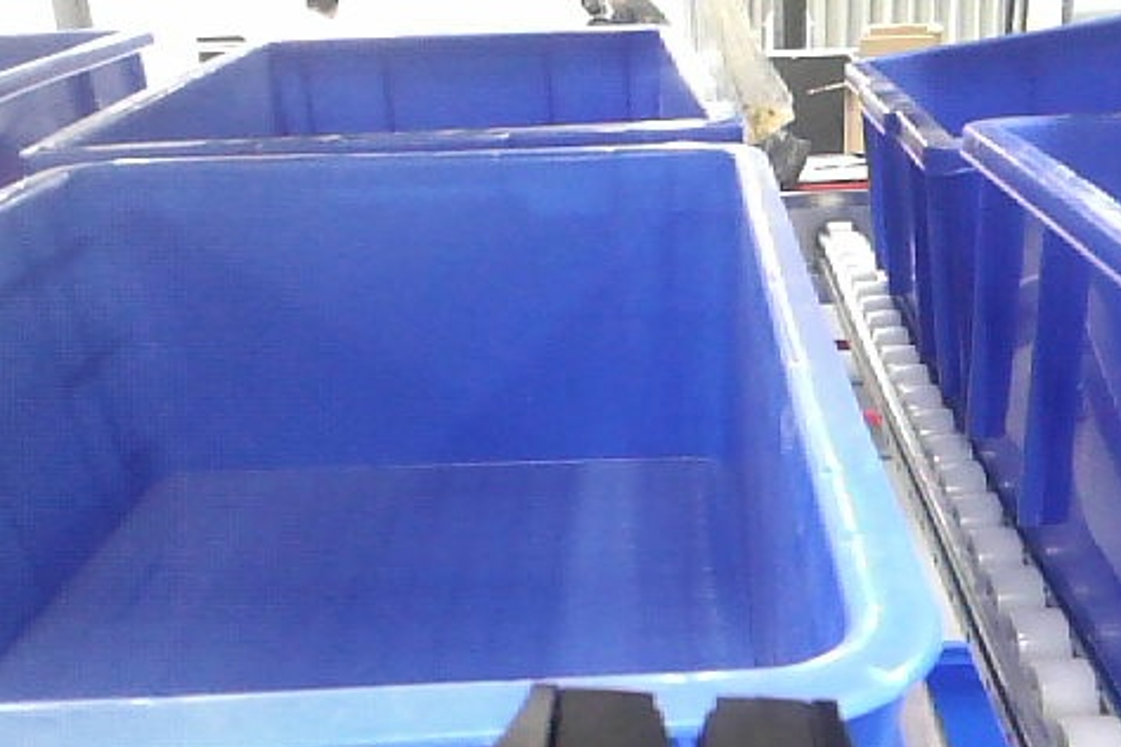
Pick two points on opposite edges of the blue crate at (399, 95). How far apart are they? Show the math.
Real size ≈ 34.0 cm
Edge pixels: (119, 107), (703, 83)
Apparent size = √((703 − 119)² + (107 − 83)²) = 584 px
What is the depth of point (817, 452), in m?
0.252
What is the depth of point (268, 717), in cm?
17.4
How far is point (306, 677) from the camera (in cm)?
44.6
